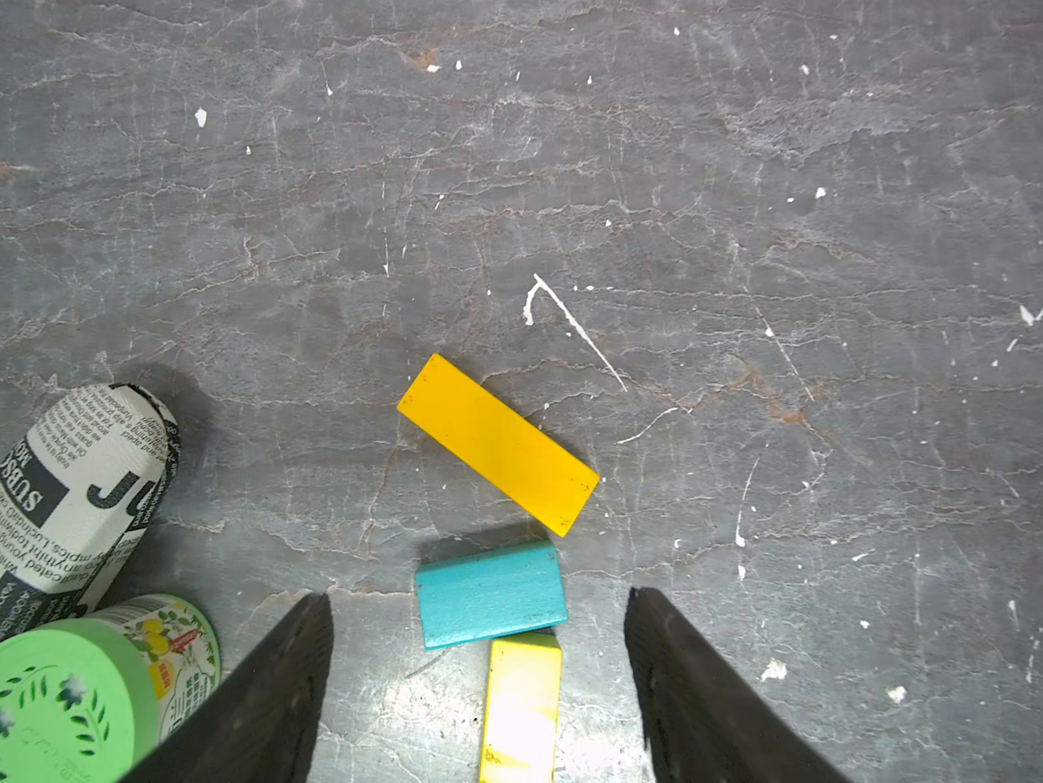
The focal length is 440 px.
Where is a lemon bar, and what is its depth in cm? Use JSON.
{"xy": [521, 708], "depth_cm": 17.8}
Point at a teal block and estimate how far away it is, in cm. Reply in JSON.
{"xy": [492, 596], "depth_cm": 18.5}
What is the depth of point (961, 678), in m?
0.19
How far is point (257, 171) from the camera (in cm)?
23.5
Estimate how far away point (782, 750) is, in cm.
5.6
